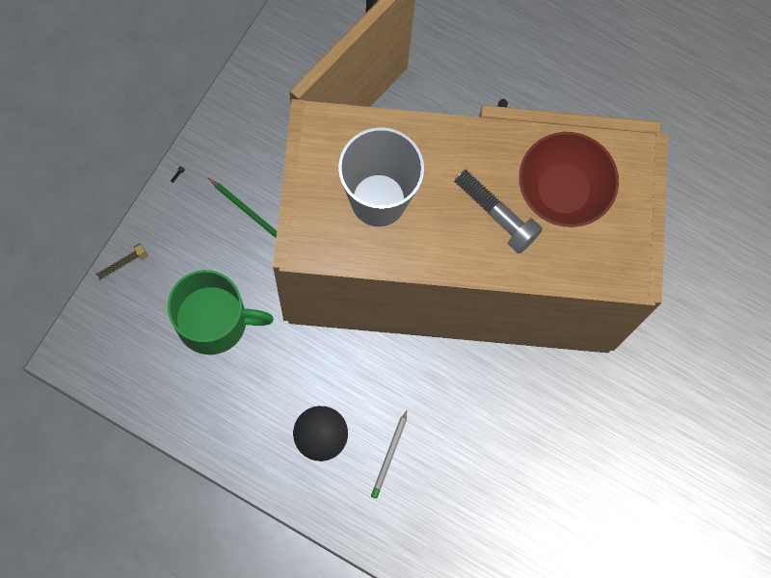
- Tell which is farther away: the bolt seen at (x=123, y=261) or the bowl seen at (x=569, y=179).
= bolt
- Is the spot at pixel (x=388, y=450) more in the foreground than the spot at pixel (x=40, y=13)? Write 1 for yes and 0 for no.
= 1
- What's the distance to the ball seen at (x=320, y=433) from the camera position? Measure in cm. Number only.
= 157
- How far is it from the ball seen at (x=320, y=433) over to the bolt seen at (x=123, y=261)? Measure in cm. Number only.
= 34
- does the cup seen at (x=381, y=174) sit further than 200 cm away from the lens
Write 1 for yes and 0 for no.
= 0
